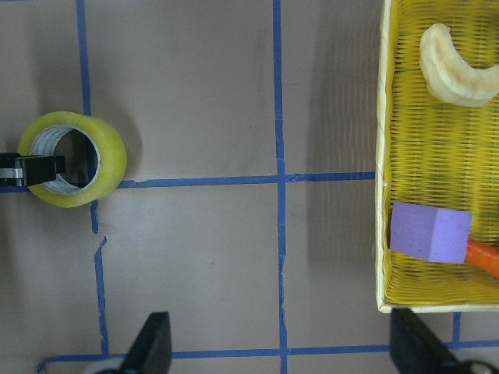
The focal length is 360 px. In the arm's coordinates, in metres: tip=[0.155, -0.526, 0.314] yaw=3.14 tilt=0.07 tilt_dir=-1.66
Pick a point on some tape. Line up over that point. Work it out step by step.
Tape: pixel (40, 139)
Where the gripper would land: (260, 220)
Offset right in the picture ≈ -0.253 m
Offset up in the picture ≈ 0.107 m
Picture right, in the arm's axes = (cos(yaw), sin(yaw)) = (cos(3.14), sin(3.14)) = (-1.000, 0.002)
Picture up, in the arm's axes = (-sin(yaw), cos(yaw)) = (-0.002, -1.000)
Move = offset right · picture right + offset up · picture up = -0.253 · (-1.000, 0.002) + 0.107 · (-0.002, -1.000) = (0.253, -0.108) m
Target = tip + move = (0.155, -0.526) + (0.253, -0.108) = (0.408, -0.634) m
Distance to move = √(0.253² + (-0.108)²) = 0.275 m
Lined up before the move (within 0.02 m)? 0.275 ≥ 0.02, so no
